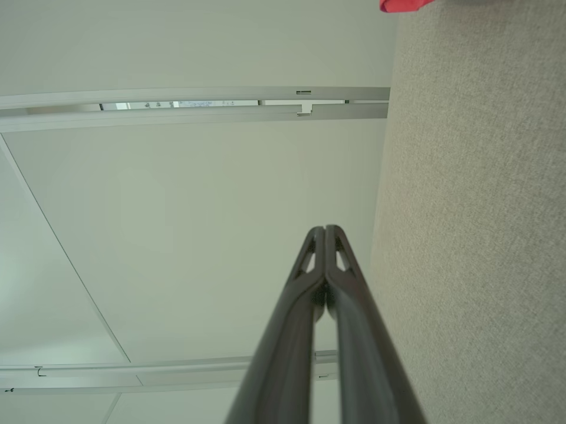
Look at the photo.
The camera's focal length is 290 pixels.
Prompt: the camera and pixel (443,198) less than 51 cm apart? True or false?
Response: true

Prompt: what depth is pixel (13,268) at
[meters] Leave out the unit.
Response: 1.038

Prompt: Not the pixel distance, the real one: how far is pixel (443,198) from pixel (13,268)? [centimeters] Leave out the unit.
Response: 132.7

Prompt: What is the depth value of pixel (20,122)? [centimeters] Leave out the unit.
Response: 76.9

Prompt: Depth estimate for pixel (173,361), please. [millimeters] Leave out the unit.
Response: 1272

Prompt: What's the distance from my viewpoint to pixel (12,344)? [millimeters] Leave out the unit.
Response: 1263

